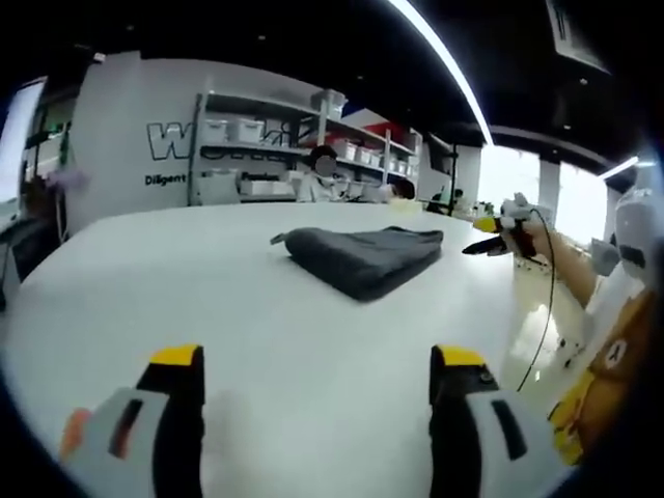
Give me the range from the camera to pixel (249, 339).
around 186 mm
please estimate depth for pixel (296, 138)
around 3211 mm
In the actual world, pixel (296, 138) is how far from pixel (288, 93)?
around 794 mm
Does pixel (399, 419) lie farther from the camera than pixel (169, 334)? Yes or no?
no
